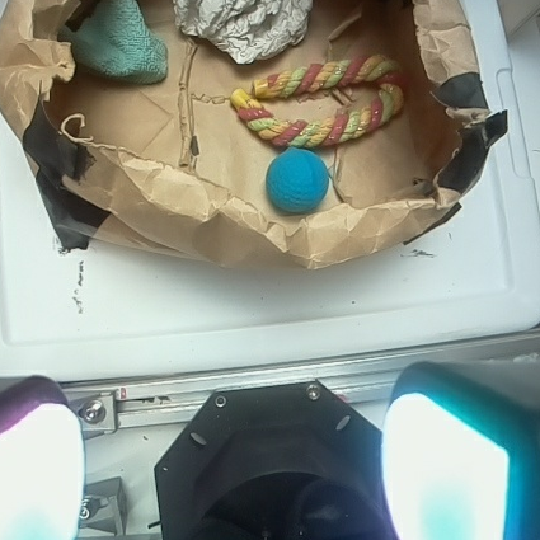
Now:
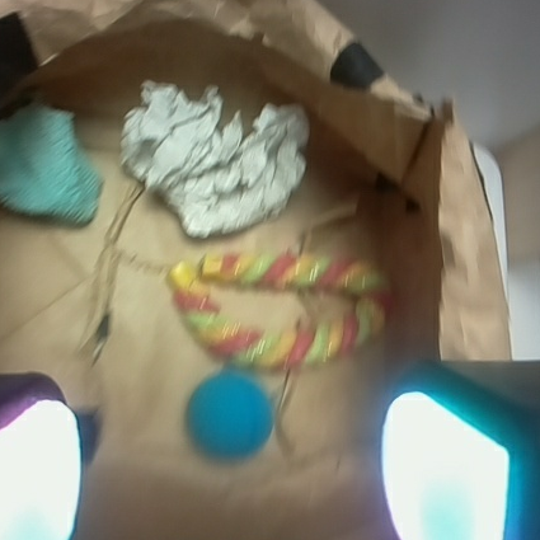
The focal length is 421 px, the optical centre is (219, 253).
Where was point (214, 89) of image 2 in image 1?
out of view
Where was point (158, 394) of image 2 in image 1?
[241, 184]
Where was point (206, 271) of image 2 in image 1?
[257, 91]
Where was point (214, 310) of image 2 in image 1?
[268, 117]
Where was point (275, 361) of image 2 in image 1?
[321, 141]
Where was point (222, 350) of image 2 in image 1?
[281, 141]
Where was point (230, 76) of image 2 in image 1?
out of view
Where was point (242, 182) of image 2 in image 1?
[267, 14]
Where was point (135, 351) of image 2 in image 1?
[218, 159]
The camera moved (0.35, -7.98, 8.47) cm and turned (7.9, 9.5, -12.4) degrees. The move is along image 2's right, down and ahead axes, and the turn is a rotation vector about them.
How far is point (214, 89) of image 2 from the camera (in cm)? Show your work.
Same point in image 1: out of view, so can't triangulate
Depth ≈ 21.0 cm
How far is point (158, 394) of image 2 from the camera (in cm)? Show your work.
Same point in image 1: (241, 184)
Lens distortion: small
Corrected for the turn = (241, 184) rotated by (-7.9, -9.5, 12.4) degrees = (180, 241)
Parallax in y = 241 − 394 = -153 px
Pixels from centre = 241 − 253 = -12 px
Depth = (focal length × move down − pixels from centre × move ahead) / parallax = (421 × (-7.98) − (-12) × 8.47) / (-153) = (-3359.58 − (-101.64)) / (-153) = -3257.94 / (-153) = 21.3 cm
